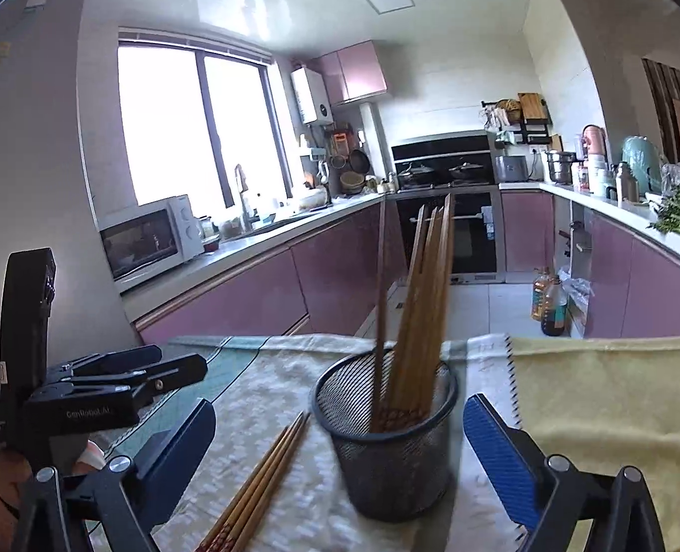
The point at (x=405, y=129) lies at roughly 2.70 metres from the camera.
In this image, the depth of the point at (x=196, y=334) is roughly 0.81 metres.
The straight-line distance between the point at (x=437, y=80) and the point at (x=102, y=281) is 3.01 metres.
Of the point at (x=102, y=281) and the point at (x=103, y=160), the camera is farther from the point at (x=103, y=160).
